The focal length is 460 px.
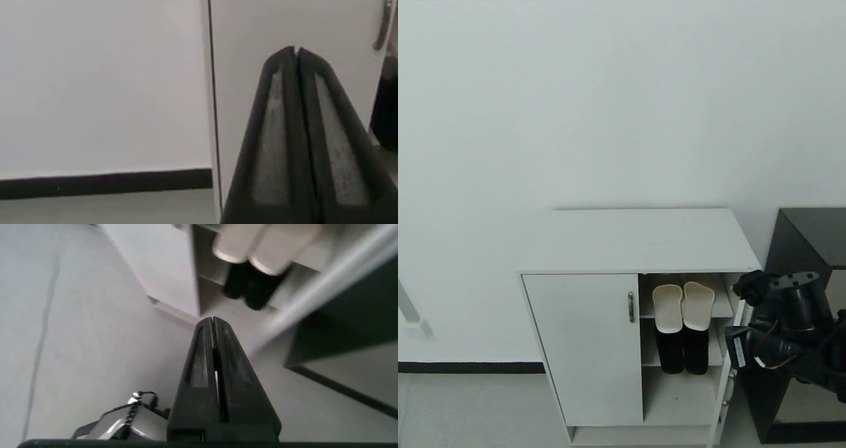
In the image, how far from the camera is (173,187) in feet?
4.321

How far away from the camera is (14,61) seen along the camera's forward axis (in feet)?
3.434

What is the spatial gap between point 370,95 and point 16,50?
2.412 ft

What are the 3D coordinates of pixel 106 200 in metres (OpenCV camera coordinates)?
(-0.246, 0.238, 1.312)

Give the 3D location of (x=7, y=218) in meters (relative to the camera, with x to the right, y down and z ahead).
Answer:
(-0.493, 0.277, 1.299)

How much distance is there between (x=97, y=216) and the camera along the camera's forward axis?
4.215 ft

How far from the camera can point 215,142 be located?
764 millimetres

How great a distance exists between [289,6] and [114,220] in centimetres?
85.7

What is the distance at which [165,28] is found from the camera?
38.99 inches

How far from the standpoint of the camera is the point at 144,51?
102.9 centimetres

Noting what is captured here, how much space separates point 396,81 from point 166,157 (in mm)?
621

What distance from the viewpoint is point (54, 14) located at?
3.189ft

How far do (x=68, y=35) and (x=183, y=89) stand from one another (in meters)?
0.278

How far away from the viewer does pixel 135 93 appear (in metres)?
1.111

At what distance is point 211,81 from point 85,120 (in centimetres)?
57.6

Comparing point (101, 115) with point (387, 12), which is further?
point (101, 115)

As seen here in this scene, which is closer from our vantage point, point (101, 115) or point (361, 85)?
point (361, 85)

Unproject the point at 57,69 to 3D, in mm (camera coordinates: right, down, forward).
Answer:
(-308, -95, 1062)

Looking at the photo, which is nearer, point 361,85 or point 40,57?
point 361,85

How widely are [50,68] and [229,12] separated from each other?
58.0 cm

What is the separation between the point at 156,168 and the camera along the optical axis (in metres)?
1.289
